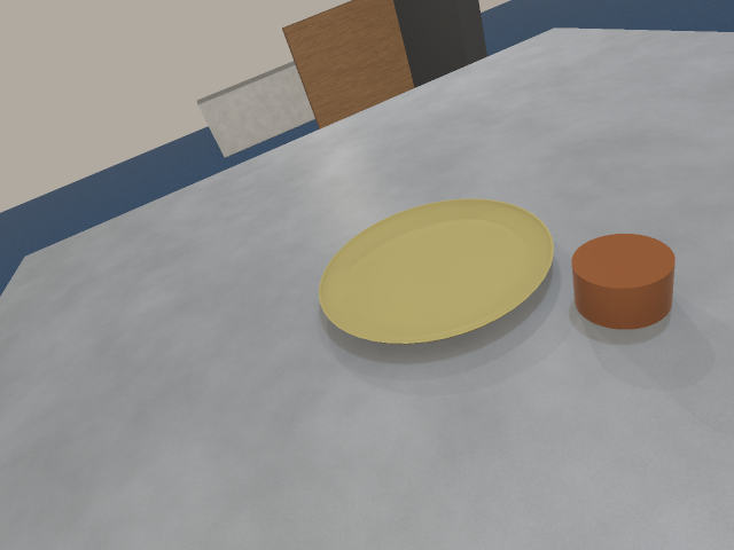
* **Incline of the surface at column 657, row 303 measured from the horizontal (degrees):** 90
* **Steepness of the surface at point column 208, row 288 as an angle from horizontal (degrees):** 0
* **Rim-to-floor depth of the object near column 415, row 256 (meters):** 0.008
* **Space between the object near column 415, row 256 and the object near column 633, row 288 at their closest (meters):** 0.013
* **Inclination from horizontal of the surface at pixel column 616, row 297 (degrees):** 90
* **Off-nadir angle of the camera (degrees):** 57
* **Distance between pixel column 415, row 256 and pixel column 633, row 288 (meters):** 0.129
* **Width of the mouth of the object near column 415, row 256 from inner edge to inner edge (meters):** 0.132
